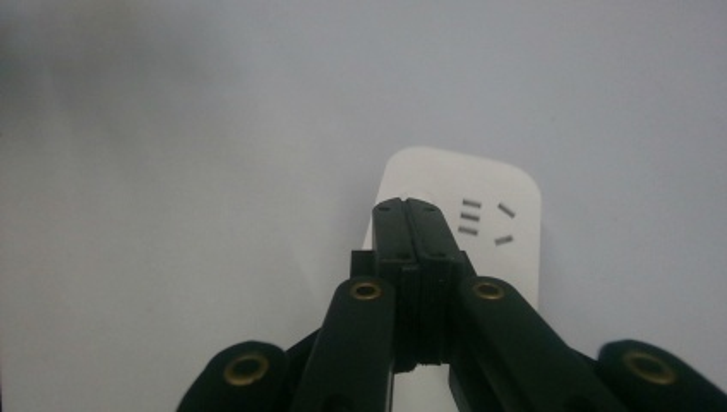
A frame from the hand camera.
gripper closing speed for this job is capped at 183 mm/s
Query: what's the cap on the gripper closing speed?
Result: the closing speed is capped at 183 mm/s.
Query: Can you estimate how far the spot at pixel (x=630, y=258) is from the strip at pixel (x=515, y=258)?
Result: The real-world distance between the strip at pixel (x=515, y=258) and the spot at pixel (x=630, y=258) is approximately 8.0 cm.
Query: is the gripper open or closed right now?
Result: the gripper is closed.
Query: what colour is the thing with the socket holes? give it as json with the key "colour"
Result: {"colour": "white"}
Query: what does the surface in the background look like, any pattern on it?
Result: plain, no clear pattern
